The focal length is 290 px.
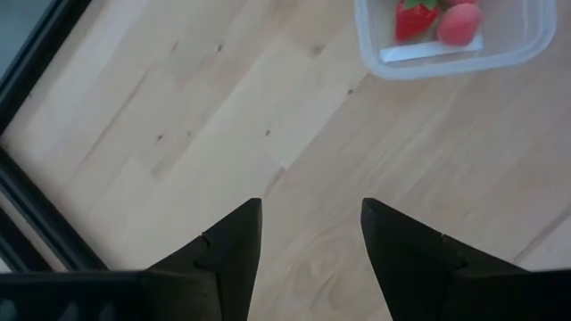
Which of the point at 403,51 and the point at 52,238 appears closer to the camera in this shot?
the point at 403,51

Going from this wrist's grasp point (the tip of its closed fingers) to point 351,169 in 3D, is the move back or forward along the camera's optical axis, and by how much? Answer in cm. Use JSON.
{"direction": "forward", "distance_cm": 14.9}

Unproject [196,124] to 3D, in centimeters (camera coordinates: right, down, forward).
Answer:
(-9.2, -3.9, 29.3)

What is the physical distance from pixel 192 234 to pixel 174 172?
6.5 centimetres

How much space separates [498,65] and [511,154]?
83mm

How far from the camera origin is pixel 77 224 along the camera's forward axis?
321mm

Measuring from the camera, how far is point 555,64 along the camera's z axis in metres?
0.227

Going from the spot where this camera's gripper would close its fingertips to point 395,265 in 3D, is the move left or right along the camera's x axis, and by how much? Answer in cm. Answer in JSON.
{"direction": "right", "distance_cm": 2.0}

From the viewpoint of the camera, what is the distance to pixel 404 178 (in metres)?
0.249

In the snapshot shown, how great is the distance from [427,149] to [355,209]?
0.081 meters

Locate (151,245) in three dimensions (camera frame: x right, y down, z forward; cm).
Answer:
(-14.3, 8.6, 30.0)

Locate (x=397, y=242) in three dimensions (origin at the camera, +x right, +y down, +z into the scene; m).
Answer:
(0.030, 0.022, 0.078)

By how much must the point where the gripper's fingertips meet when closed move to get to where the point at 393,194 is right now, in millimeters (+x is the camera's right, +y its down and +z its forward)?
(81, 8, 141)

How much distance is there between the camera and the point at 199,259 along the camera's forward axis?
62mm

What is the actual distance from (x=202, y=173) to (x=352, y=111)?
15.7 cm

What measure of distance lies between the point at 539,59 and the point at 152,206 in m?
0.374

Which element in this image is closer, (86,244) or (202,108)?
(202,108)

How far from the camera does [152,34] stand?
0.307 meters

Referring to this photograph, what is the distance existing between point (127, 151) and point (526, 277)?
34.1 cm

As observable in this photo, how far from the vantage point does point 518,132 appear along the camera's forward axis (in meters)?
0.231

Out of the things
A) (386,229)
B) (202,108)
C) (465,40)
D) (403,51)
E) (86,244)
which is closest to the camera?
(386,229)

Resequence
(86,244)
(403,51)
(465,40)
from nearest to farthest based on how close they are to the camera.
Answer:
(465,40), (403,51), (86,244)

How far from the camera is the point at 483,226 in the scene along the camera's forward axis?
23.4 cm

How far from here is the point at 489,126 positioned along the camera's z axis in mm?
235

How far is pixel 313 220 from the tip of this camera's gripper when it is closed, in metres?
0.159

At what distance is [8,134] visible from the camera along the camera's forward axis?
0.347m

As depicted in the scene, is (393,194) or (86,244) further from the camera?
(86,244)
